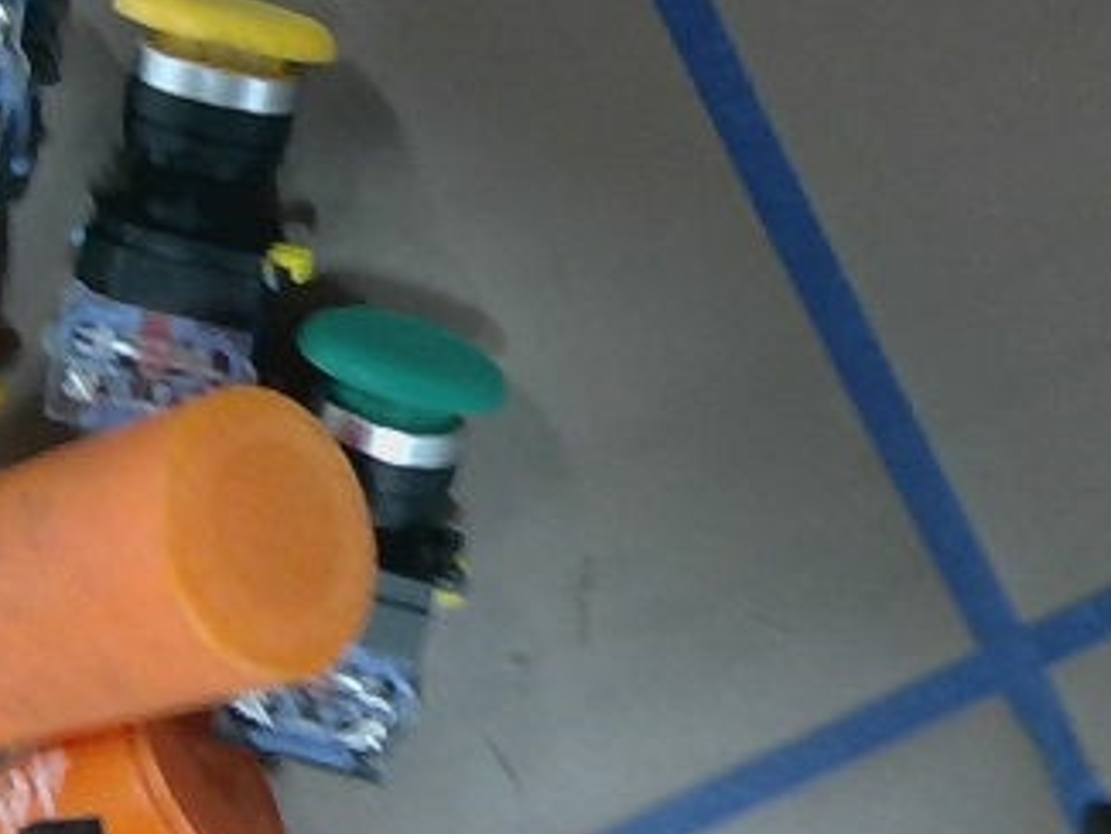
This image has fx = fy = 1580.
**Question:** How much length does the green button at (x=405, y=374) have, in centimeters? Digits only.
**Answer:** 3.8

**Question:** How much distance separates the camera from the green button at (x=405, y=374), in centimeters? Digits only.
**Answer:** 27.3

